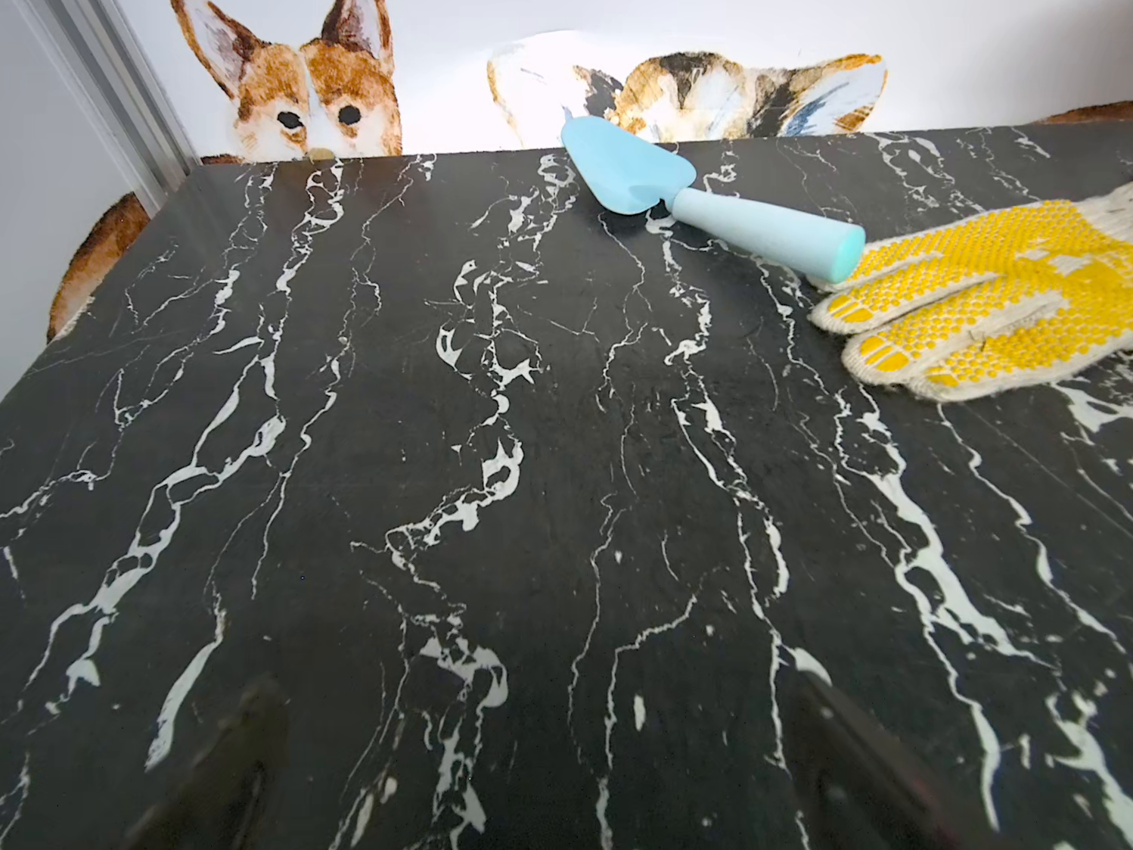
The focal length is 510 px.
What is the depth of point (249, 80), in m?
0.36
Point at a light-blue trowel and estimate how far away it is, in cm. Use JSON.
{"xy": [634, 175], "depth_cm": 31.0}
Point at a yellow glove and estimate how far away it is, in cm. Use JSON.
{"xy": [1042, 285], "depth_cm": 22.4}
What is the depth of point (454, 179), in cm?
35.0
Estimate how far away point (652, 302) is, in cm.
26.2
